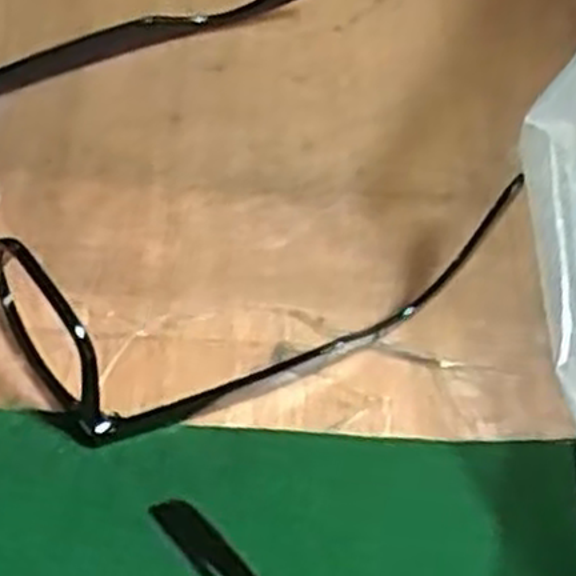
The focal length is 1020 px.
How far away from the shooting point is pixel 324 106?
0.377m

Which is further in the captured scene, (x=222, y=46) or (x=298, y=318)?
(x=222, y=46)

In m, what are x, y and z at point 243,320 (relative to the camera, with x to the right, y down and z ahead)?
(-0.015, 0.010, 0.327)

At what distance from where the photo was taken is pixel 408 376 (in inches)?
12.76

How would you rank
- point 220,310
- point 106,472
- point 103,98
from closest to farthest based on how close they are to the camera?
point 106,472 < point 220,310 < point 103,98

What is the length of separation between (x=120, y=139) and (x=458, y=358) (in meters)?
0.137

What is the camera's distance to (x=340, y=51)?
39.3cm

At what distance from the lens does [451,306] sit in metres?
0.336

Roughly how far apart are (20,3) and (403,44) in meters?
0.147

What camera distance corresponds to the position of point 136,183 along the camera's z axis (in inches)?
13.88

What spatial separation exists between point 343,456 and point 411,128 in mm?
129

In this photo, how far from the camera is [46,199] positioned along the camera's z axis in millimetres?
343

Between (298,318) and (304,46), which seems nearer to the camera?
(298,318)

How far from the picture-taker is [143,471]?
0.298 meters

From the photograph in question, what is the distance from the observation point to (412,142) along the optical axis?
0.372m

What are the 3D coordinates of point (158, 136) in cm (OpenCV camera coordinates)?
(-4.6, -5.4, 36.0)

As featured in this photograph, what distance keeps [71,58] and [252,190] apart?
88mm

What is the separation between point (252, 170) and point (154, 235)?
4.3 cm

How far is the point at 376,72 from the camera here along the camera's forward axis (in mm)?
390

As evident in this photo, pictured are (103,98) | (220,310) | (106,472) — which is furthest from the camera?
(103,98)

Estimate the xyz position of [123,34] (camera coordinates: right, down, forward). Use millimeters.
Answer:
(-61, -94, 376)

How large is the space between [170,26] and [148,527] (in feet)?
0.620

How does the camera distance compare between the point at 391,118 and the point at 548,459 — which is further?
the point at 391,118
